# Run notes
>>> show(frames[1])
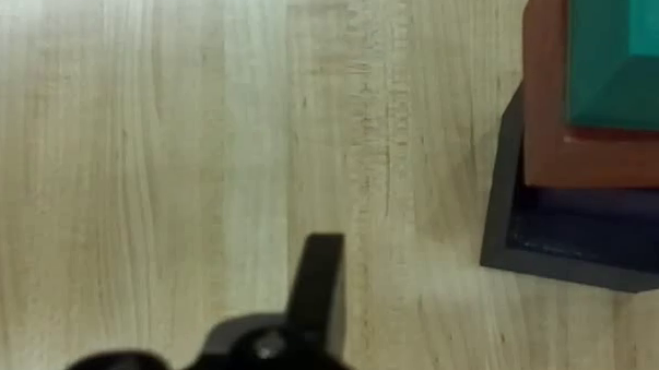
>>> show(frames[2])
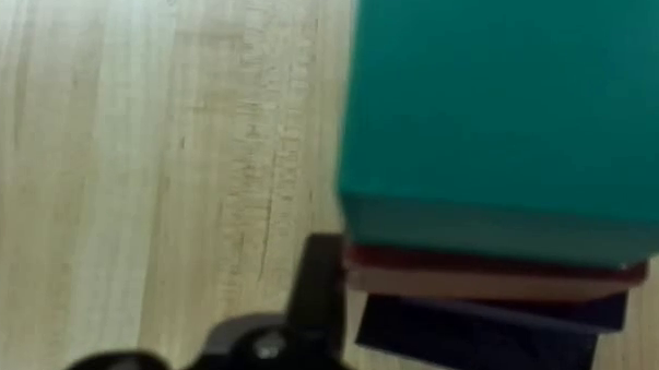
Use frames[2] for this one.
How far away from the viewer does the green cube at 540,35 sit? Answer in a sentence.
From where the picture was taken, the green cube at 540,35 is about 3.5 inches away.
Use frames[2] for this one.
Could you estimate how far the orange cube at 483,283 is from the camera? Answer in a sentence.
The orange cube at 483,283 sits 5.6 inches from the camera.
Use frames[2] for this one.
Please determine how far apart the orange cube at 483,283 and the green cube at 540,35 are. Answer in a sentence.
From the orange cube at 483,283 to the green cube at 540,35 it is 2.5 inches.
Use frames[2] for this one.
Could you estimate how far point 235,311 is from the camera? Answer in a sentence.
The camera depth at point 235,311 is 11.8 inches.
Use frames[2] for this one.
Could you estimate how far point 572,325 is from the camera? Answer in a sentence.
Point 572,325 appears at a camera distance of 7.2 inches.
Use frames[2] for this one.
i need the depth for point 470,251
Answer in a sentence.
The camera is separated from point 470,251 by 4.9 inches.
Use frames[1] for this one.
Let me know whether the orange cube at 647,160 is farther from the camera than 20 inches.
No
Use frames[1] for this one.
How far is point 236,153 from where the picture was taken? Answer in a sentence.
From where the picture was taken, point 236,153 is about 13.6 inches away.
